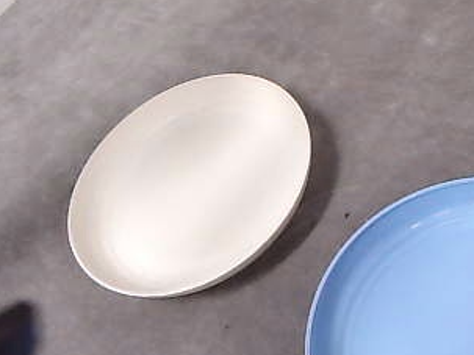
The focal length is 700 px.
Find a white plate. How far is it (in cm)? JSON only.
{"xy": [190, 188], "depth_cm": 54.2}
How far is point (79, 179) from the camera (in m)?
0.565
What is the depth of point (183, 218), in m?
0.523
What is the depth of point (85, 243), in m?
0.527
